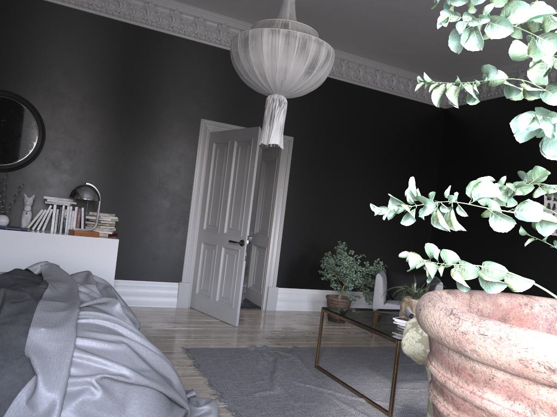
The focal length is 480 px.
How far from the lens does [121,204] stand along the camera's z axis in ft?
19.8

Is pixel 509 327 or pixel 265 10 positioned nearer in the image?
pixel 509 327

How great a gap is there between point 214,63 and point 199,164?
1.37 meters

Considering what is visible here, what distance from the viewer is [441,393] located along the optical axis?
48cm

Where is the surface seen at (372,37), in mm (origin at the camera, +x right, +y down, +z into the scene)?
(1267, -2441, 6513)

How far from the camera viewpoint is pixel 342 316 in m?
4.10

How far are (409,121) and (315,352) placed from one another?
4.55m

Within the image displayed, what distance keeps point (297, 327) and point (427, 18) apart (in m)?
4.07

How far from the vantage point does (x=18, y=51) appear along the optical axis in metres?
5.49

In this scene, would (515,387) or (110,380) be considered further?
(110,380)

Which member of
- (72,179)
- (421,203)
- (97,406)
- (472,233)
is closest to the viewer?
(97,406)

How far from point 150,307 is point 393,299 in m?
3.10

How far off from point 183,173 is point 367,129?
3.02 meters

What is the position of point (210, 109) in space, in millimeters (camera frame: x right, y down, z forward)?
(-909, -1455, 6476)

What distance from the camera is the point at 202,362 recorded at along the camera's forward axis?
4.17m

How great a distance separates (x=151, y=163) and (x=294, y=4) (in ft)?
10.6

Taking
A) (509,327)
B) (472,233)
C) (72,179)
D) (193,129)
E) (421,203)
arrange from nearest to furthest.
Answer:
1. (509,327)
2. (72,179)
3. (193,129)
4. (472,233)
5. (421,203)

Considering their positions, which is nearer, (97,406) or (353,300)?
(97,406)

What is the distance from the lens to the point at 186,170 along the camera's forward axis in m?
6.38

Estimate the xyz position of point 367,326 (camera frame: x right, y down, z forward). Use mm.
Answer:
(701, 851, 3778)

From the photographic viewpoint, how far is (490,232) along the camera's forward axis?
7107mm

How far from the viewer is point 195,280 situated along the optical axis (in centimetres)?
644

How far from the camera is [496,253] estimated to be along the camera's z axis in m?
6.98
